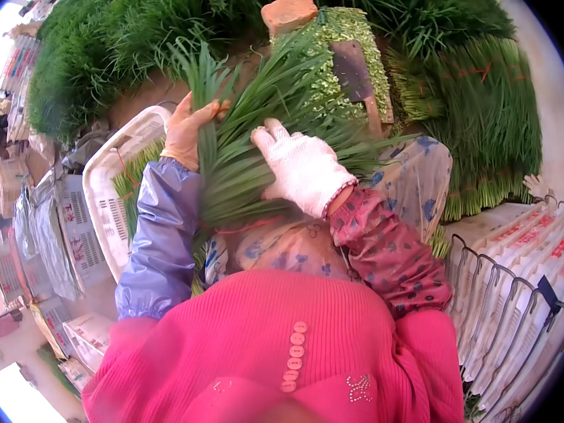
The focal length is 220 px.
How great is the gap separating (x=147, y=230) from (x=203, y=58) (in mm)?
292

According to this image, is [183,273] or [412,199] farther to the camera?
[412,199]

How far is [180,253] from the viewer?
0.958 ft

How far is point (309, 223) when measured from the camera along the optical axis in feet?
1.078

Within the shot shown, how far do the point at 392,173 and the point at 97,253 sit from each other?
1251 mm

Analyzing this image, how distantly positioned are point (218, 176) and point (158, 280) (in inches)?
6.92

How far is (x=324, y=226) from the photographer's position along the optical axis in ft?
1.059

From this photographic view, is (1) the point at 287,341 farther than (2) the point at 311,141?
No

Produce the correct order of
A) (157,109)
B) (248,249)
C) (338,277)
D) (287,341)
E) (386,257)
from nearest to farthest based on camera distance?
(287,341), (386,257), (338,277), (248,249), (157,109)

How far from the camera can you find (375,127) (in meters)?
0.473

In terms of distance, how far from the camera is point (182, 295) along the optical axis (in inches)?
10.29

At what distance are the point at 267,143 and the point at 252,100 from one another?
0.273 ft

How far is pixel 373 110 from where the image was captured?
18.38 inches

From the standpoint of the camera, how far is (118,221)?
675mm

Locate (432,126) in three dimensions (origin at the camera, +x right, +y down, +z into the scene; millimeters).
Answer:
(639, -346, 692)

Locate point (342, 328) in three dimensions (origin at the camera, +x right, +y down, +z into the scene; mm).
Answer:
(61, 113, 183)

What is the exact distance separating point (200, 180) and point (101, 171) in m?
0.677

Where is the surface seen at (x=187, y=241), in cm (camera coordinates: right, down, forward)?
(-14.6, 4.8, 31.3)

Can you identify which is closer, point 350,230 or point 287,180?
point 350,230

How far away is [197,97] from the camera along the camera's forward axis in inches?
11.27

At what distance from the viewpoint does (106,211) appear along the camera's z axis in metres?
0.613

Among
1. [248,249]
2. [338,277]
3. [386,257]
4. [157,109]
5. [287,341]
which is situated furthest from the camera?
[157,109]

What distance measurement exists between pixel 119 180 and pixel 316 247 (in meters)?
0.806
